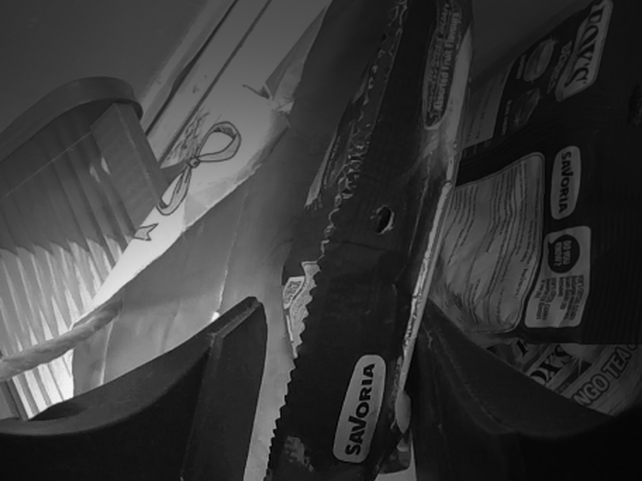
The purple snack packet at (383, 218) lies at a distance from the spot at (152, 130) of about 0.356 meters.
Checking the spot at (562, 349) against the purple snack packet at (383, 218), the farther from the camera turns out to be the spot at (562, 349).
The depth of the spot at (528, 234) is 0.166 meters.
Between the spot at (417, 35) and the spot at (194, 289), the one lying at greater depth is the spot at (194, 289).
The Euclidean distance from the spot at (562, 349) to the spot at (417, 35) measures 0.126 meters.
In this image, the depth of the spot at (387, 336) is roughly 0.110 meters.
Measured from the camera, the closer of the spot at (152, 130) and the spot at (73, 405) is the spot at (73, 405).
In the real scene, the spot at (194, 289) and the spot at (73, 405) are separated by 0.079 meters, point to point.
